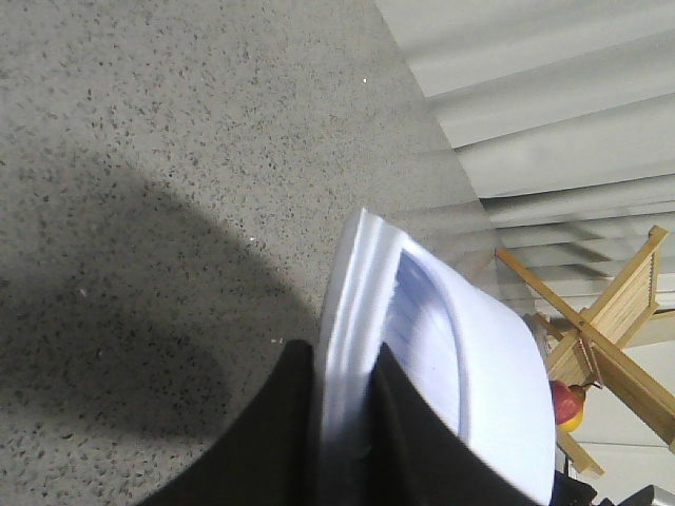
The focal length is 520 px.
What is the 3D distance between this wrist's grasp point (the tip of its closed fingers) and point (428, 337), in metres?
0.038

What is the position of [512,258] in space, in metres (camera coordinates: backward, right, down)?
(-0.936, 0.312, 0.048)

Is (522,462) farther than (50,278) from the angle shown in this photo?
No

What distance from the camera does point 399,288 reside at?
145 mm

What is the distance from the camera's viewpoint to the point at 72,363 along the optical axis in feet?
0.630

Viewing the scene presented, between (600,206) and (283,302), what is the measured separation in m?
0.777

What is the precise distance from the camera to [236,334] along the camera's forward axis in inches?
10.84

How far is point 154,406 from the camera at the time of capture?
0.731 feet

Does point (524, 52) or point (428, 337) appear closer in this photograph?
point (428, 337)

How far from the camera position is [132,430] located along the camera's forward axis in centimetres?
21.2

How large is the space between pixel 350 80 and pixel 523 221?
664 mm

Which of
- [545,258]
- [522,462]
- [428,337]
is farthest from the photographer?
[545,258]

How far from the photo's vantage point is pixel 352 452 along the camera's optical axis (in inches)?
3.53

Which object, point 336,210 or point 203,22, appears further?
point 336,210

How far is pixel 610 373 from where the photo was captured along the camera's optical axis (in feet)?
3.022

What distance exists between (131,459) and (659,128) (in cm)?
74.4

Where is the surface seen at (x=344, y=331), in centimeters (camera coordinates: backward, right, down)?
(-9.7, 0.1, 1.9)

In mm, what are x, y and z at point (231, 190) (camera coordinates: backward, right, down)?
(-285, -59, -23)

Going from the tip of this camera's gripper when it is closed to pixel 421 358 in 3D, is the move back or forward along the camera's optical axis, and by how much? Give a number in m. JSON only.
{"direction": "forward", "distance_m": 0.026}

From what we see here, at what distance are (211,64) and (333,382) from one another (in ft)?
0.765

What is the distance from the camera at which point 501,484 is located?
0.220 ft

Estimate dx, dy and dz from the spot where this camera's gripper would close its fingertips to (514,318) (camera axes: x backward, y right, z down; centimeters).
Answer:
(-2.8, 4.9, -0.9)

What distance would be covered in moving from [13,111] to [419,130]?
478 millimetres

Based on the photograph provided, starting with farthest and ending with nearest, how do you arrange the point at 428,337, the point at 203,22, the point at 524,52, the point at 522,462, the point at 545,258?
1. the point at 545,258
2. the point at 524,52
3. the point at 203,22
4. the point at 428,337
5. the point at 522,462

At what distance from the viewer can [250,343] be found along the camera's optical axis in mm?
284

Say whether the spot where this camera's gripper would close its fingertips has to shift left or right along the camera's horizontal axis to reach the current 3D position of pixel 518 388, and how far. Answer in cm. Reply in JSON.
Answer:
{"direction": "right", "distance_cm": 4.5}

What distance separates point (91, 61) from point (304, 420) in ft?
0.616
